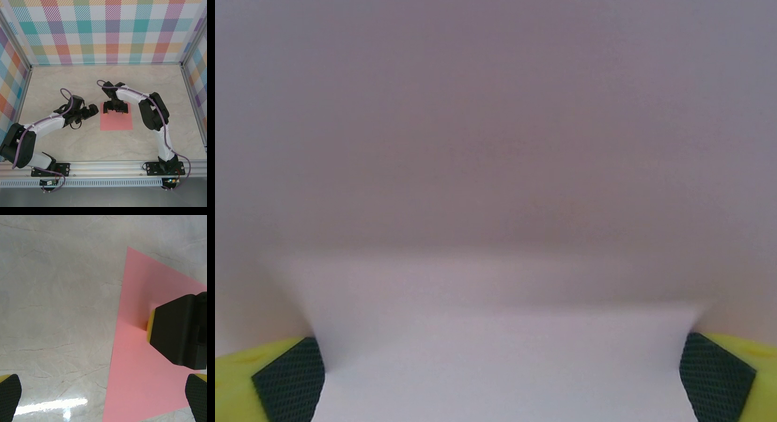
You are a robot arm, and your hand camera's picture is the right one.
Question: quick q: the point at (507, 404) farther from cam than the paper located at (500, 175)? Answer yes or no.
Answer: Yes

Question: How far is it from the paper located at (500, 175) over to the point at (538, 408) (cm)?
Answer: 6.7 cm

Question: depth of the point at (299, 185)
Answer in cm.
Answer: 7.3 cm

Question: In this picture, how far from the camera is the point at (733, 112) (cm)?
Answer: 6.7 cm

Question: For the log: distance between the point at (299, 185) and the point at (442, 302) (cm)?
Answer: 3.9 cm

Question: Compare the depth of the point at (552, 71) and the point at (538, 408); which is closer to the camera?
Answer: The point at (552, 71)

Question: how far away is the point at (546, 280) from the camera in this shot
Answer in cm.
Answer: 8.2 cm

